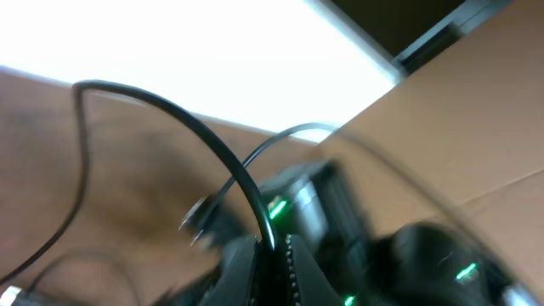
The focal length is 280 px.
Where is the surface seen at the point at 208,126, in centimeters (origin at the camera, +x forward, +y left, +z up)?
(71.6, 16.9, 6.9)

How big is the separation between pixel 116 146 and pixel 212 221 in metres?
0.358

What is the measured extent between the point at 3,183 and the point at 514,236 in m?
1.009

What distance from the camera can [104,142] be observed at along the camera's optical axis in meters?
0.501

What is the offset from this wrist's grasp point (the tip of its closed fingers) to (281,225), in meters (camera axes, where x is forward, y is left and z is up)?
(0.095, -0.006, -0.016)

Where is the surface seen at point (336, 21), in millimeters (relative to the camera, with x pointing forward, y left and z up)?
(612, -138, 292)

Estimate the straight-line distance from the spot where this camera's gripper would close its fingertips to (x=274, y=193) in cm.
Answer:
9.5

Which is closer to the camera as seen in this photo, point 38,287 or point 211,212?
point 211,212

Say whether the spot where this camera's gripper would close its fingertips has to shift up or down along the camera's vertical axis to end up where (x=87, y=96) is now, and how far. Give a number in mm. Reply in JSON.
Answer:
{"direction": "up", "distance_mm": 142}

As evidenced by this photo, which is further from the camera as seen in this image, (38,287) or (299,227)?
(38,287)

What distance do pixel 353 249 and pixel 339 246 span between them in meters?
0.010

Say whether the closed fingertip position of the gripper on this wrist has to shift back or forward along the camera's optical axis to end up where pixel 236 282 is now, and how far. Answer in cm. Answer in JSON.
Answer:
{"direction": "back", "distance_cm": 3.1}

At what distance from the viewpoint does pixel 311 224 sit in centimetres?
19.0

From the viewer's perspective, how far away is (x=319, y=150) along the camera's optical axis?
1.083 m

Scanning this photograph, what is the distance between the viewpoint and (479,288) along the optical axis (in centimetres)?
16.4

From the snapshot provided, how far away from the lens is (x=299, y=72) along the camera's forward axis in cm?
70.1

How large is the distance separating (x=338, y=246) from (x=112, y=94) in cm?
56.7

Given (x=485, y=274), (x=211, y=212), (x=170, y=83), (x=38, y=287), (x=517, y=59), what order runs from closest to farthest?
(x=485, y=274) < (x=211, y=212) < (x=38, y=287) < (x=170, y=83) < (x=517, y=59)

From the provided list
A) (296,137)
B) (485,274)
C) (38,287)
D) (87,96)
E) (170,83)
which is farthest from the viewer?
(296,137)

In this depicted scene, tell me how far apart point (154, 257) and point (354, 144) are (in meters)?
0.750

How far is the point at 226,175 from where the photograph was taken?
2.207ft

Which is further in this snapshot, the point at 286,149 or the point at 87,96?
the point at 286,149

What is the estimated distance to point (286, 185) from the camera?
190 mm

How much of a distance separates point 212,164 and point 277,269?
23.32 inches

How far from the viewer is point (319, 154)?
106.1 centimetres

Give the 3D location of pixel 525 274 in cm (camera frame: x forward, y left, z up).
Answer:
(64.3, -59.0, -28.4)

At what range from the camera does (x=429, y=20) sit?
81.1 centimetres
